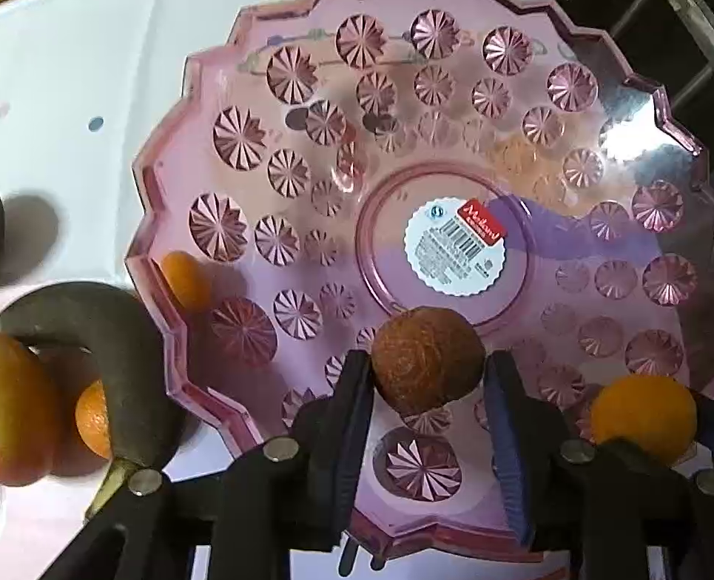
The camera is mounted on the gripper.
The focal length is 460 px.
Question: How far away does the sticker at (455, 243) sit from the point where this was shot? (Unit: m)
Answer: 0.227

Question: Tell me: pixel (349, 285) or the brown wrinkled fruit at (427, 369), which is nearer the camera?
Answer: brown wrinkled fruit at (427, 369)

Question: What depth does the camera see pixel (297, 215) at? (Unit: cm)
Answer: 20.8

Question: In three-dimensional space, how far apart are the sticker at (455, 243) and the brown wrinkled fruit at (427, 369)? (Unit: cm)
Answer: 13.3

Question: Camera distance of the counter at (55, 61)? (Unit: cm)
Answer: 23.7

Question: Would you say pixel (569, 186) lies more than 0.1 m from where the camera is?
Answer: yes

